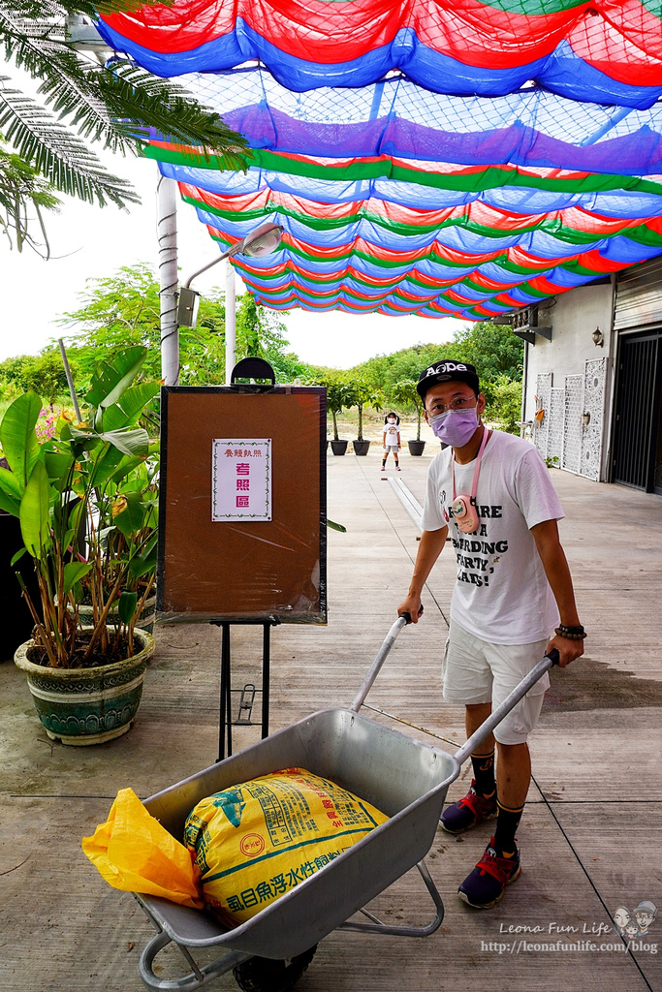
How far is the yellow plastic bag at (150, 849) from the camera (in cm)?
162.4
